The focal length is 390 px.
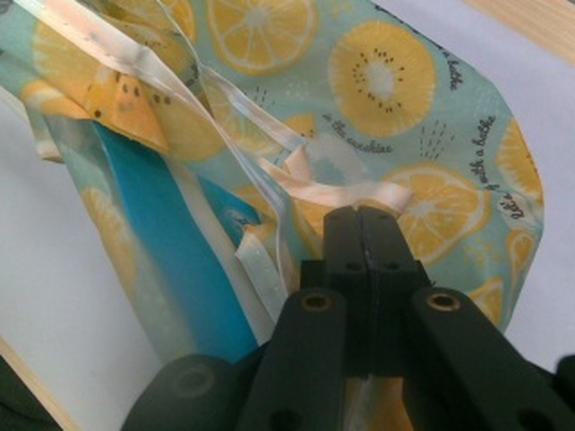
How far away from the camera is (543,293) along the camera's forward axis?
28.5cm

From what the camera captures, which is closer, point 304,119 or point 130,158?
point 130,158

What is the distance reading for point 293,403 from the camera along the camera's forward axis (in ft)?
0.161

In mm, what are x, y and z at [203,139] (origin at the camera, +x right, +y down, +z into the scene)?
(-24, -23, 119)

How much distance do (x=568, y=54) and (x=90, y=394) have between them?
50.3cm

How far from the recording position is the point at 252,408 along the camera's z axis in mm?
49

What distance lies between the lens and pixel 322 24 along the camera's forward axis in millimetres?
164

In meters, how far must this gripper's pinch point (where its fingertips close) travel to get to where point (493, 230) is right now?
0.073

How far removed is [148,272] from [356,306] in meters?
0.051

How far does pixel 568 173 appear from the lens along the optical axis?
298 mm

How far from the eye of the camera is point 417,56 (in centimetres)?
15.7

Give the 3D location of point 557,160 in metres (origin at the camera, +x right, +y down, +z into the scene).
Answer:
(0.223, -0.045, 0.302)

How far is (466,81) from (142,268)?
142 millimetres

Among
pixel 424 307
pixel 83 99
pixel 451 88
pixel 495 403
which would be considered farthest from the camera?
pixel 451 88

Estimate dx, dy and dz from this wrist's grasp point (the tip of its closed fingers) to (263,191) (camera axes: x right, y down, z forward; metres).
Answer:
(-0.026, -0.014, 0.008)

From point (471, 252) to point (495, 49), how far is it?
0.901 ft

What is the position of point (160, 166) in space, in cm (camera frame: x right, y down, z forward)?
(-3.6, -1.4, 11.6)

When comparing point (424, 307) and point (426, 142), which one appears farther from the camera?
point (426, 142)

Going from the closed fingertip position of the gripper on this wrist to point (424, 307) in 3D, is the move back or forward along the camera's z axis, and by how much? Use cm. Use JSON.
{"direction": "back", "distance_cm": 4.4}

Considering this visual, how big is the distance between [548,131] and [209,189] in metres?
0.313

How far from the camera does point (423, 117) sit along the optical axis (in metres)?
0.158

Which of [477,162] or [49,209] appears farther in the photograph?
[49,209]

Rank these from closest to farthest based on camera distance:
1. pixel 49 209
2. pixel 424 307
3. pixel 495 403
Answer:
pixel 495 403
pixel 424 307
pixel 49 209

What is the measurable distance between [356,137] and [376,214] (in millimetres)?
61

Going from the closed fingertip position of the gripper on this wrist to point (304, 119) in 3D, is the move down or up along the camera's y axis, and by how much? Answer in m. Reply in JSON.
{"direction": "up", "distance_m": 0.048}

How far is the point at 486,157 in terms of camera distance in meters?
0.158

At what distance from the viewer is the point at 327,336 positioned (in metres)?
0.061
